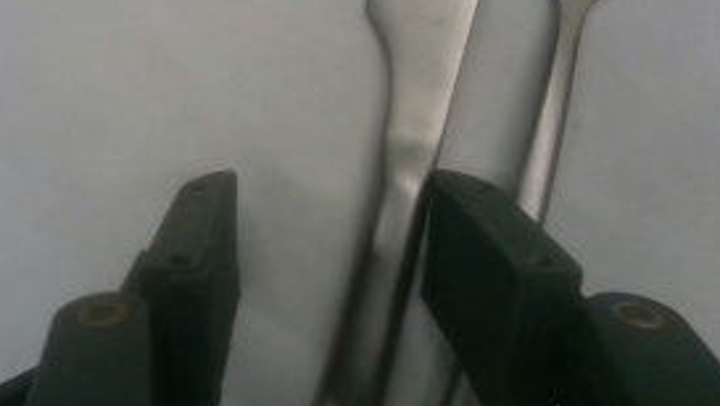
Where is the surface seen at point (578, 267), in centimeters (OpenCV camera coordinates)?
(2.6, 0.8, 7.3)

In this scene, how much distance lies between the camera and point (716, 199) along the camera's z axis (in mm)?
118

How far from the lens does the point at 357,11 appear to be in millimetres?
114

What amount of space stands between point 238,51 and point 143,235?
0.041 m

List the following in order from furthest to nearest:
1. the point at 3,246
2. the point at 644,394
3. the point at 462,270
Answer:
the point at 3,246, the point at 462,270, the point at 644,394

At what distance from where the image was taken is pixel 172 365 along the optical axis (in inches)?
2.70

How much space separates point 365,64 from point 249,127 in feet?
0.086

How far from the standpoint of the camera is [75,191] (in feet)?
0.354

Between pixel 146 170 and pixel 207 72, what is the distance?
0.90 inches

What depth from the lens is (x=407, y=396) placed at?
0.111 meters

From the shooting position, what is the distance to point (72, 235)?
4.24 inches

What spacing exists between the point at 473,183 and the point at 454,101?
1.02 inches

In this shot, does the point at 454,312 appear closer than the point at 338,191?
Yes

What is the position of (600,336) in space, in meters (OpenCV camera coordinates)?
(0.026, 0.014, 0.067)

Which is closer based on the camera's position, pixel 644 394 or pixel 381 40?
pixel 644 394

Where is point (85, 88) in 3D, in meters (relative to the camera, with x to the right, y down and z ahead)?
(-0.055, -0.023, 0.109)

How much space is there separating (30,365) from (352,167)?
0.244 feet

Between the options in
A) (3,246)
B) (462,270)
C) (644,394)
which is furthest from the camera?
(3,246)

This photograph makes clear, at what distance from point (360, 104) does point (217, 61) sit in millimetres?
30

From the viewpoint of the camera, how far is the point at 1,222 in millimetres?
107

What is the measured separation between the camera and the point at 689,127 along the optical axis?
0.387 ft

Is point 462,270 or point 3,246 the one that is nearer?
point 462,270

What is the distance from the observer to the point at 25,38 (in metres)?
0.108
